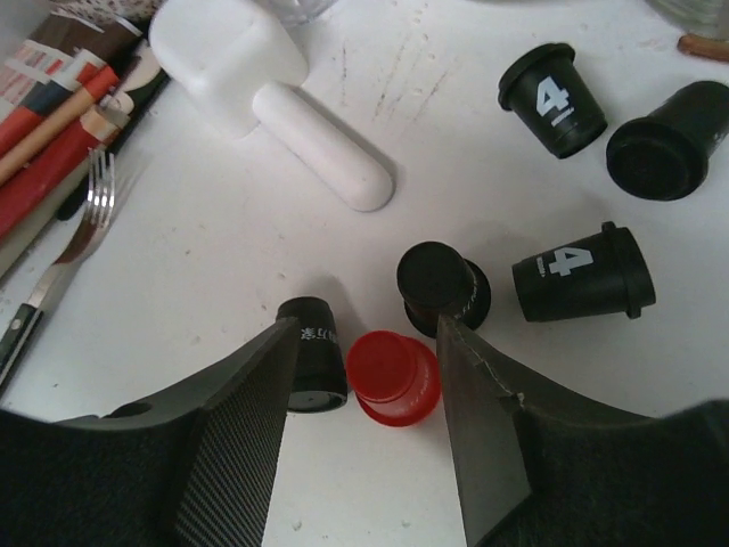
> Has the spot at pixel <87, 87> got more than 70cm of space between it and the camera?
No.
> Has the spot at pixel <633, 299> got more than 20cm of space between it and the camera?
No.
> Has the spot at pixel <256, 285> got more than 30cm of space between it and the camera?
No.
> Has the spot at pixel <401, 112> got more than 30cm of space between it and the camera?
No.
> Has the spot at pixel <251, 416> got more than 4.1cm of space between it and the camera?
Yes.
